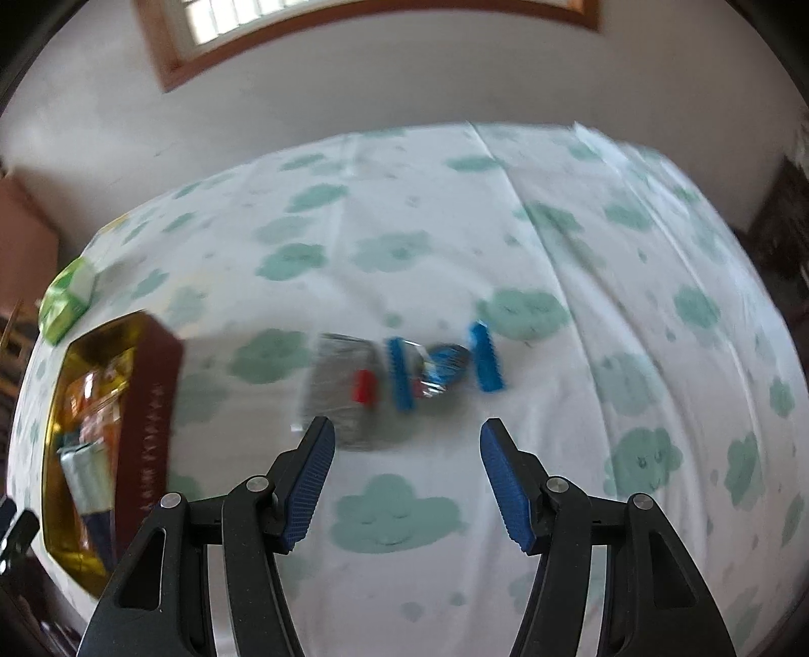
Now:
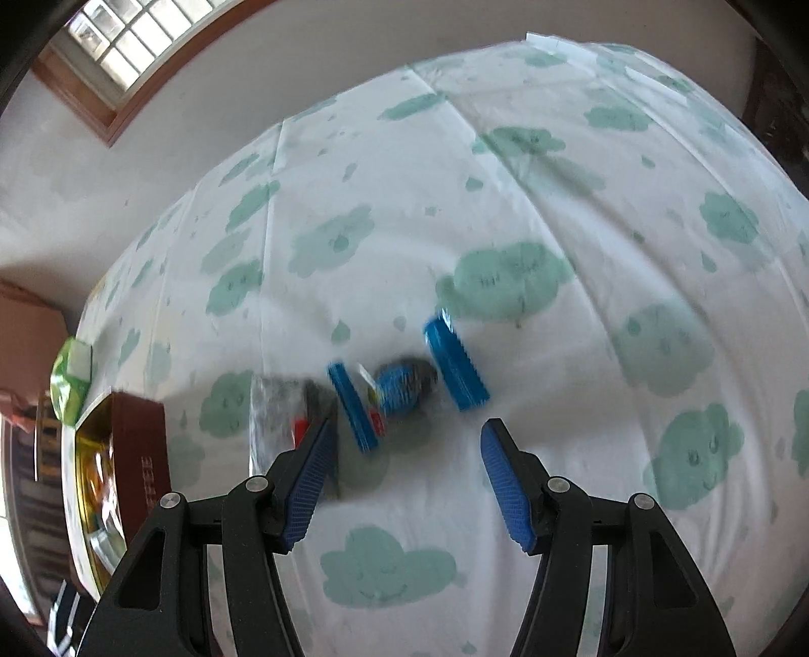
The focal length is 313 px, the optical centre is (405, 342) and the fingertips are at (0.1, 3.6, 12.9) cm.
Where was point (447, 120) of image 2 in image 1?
[498, 184]
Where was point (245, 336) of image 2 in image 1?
[298, 303]
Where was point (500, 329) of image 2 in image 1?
[515, 344]
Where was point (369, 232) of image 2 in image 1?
[426, 253]
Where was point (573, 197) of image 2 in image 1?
[580, 268]
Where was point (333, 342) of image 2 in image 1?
[386, 325]
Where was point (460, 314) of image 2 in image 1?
[489, 328]
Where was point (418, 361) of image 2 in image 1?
[461, 348]
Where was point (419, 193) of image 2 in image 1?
[469, 235]
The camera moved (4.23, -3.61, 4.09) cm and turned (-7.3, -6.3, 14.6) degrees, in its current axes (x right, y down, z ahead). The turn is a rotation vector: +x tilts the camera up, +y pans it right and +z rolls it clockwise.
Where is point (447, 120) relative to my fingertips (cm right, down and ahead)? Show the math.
Match in image 1: (498, 184)
Lens distortion: significant, but it mostly cancels in the depth
Without the rotation = (498, 184) rotated by (7.3, 6.3, -14.6) degrees = (492, 98)
Shift in x = 492 - 447 = 45 px
Pixels from centre = 492 - 405 = 87 px
Depth = (focal length × move right - pixels from centre × move ahead) / shift = (313 × 4.23 - 87 × 4.09) / 45 = (1323.99 - 355.83) / 45 = 968.16 / 45 = 21.5 cm
Right of the camera ≈ 3.5 cm
Down from the camera ≈ -18.9 cm
From the fingertips = (right, down, depth) - fingertips = (3.5, -18.9, 21.5) - (0.1, 3.6, 12.9) = (3.4, -22.5, 8.6) cm
Between the fingers? no
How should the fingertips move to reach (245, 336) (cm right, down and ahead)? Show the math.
Match in image 1: (298, 303)
Lens distortion: too large to triangulate
Estimated depth ≈ 19.0 cm
Right of the camera ≈ -10.7 cm
Down from the camera ≈ -0.4 cm
From the fingertips = (right, down, depth) - fingertips = (-10.7, -0.4, 19.0) - (0.1, 3.6, 12.9) = (-10.8, -4.0, 6.1) cm
Between the fingers? no
